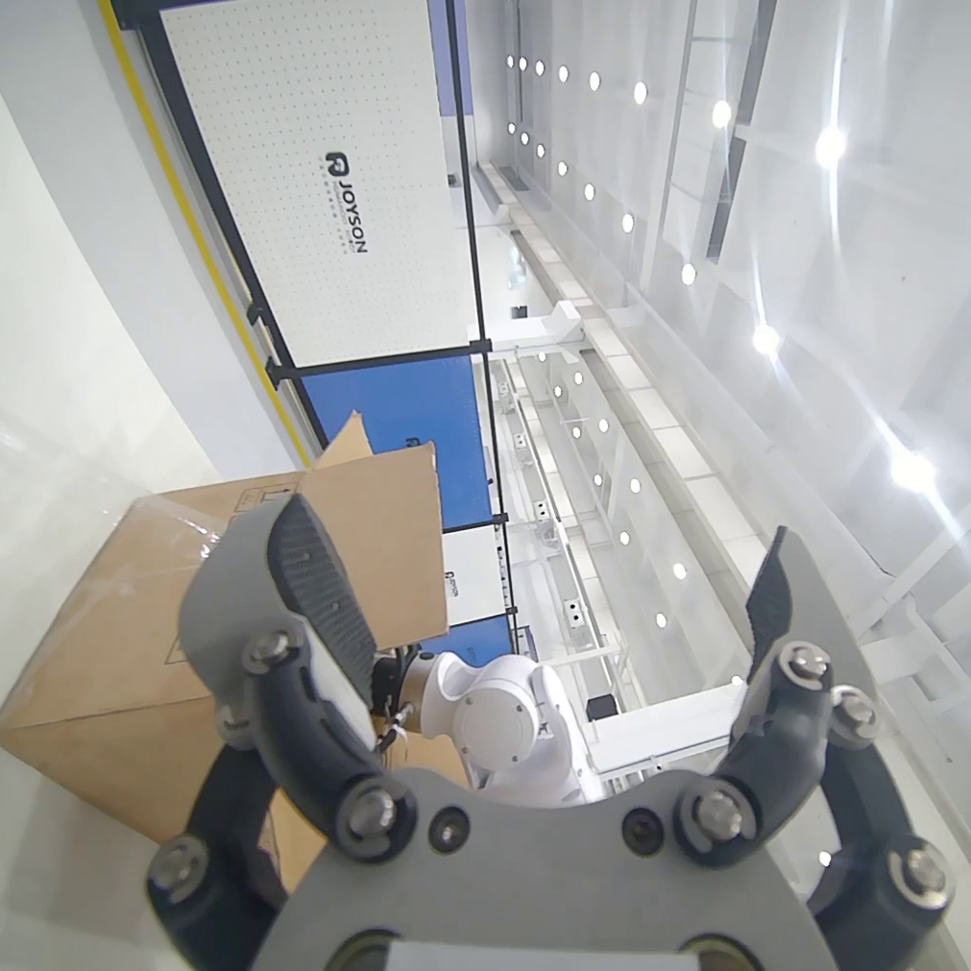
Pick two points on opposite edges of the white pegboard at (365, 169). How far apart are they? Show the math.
Real size ~ 93.0 cm
Endpoints: (223, 189), (444, 159)
Size in pixels = sqrt((444 - 223)**2 + (189 - 159)**2) = 223 px
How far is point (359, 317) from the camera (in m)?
2.343
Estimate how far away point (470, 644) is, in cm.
451.9
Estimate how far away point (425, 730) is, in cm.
41.2
